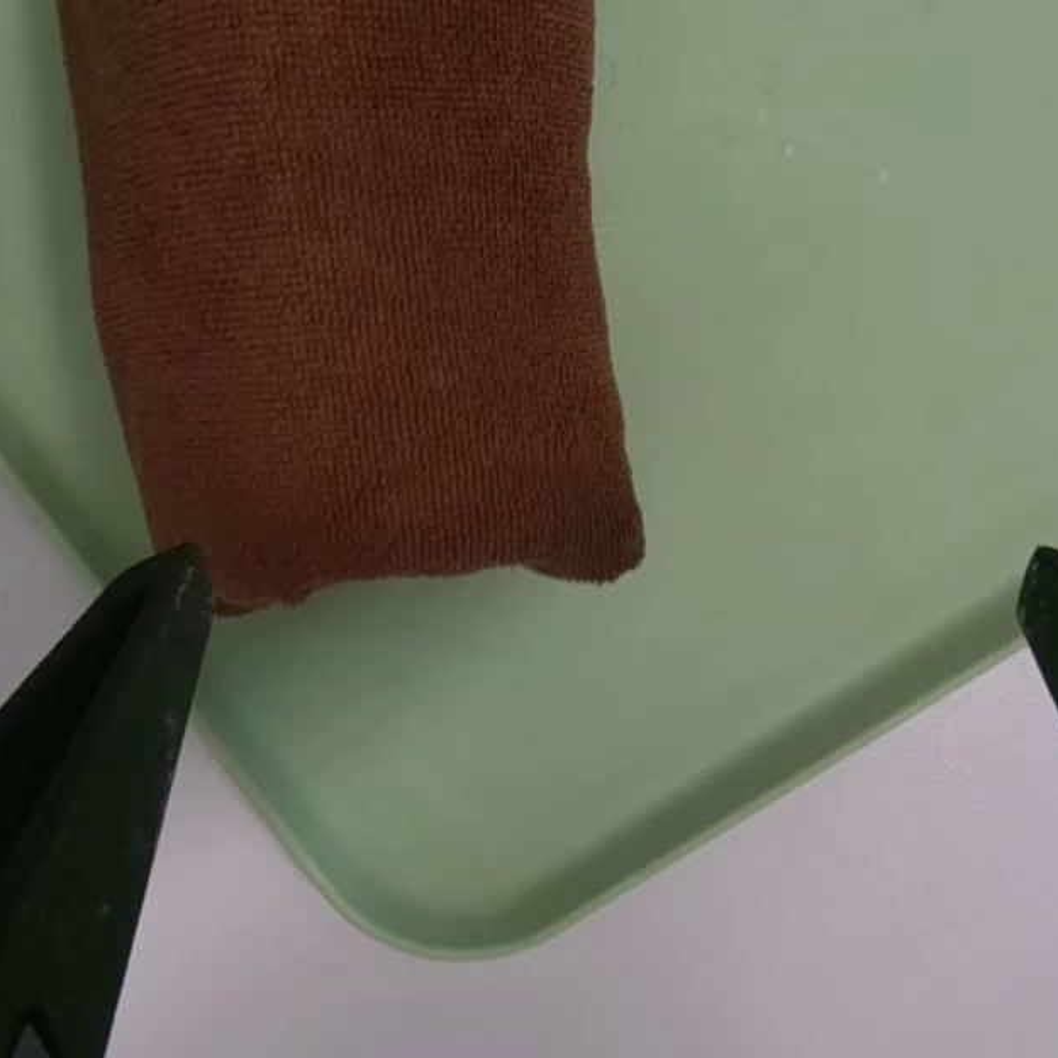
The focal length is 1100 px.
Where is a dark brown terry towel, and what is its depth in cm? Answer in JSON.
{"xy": [329, 141], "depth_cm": 14.3}
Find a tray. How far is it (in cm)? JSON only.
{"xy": [1053, 251], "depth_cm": 21.4}
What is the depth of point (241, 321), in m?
0.15
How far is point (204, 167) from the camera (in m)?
0.15
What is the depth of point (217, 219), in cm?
14.6
